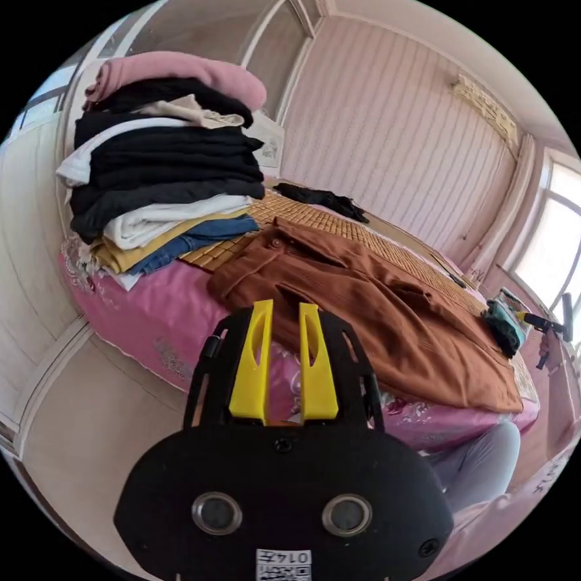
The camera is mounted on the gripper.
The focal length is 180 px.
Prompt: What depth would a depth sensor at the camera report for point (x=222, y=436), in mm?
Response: 44 millimeters

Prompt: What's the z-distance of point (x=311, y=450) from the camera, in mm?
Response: 41 millimeters

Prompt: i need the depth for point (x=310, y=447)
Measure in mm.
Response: 42 millimeters

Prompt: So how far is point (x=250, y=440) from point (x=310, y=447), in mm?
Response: 18 millimeters

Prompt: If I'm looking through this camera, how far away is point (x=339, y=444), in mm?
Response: 42 millimeters

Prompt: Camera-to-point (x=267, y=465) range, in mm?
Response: 37 millimeters

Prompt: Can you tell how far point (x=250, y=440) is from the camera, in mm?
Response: 44 millimeters

